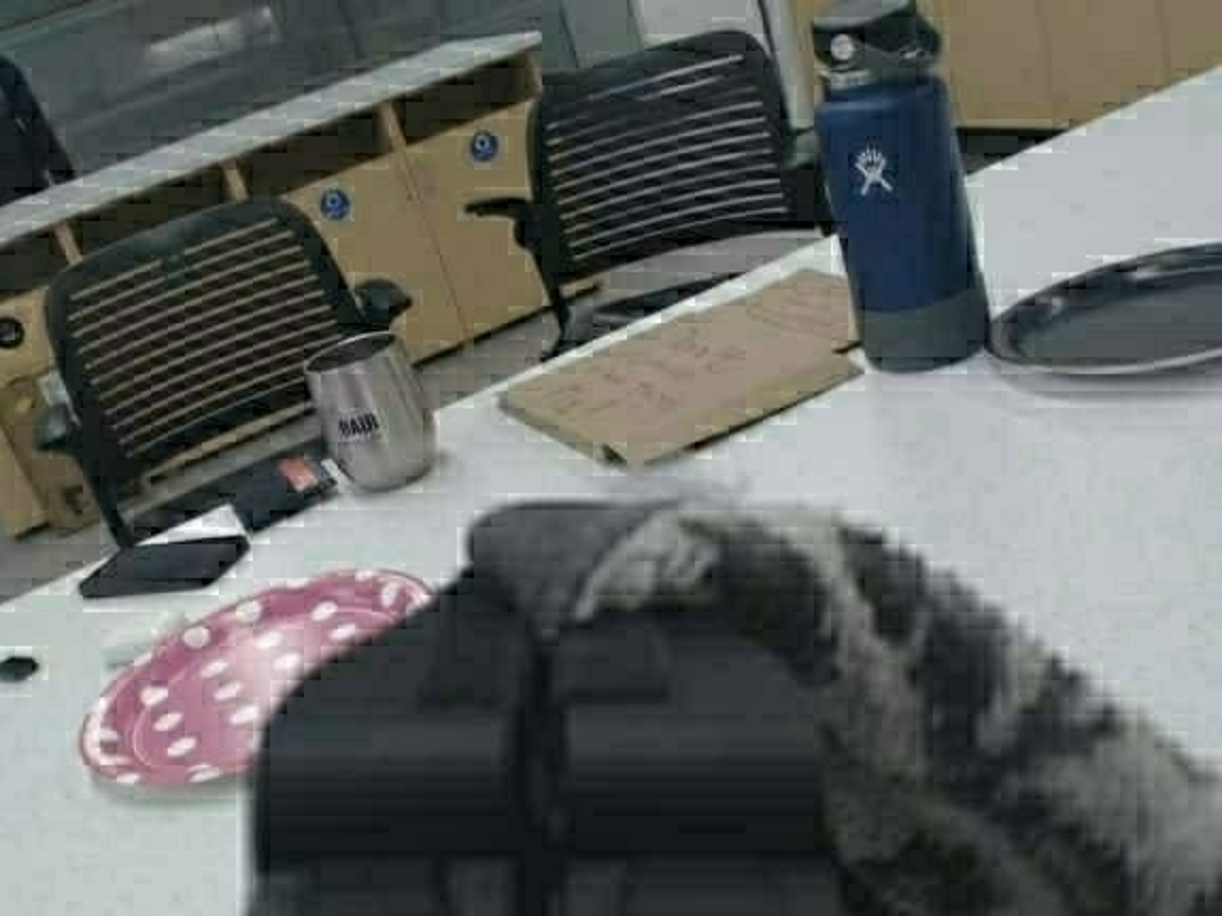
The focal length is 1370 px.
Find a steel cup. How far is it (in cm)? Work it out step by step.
Location: (368, 411)
Opposite edges: (349, 339), (398, 487)
Apparent span = √((398 - 349)² + (487 - 339)²) = 156 px
Real span ≈ 11.5 cm
Depth = focal length · real span / apparent span = 1370 · 11.5 / 156 = 101.0 cm
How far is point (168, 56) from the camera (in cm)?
471.8
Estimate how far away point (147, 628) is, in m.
0.850
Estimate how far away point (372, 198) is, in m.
3.708
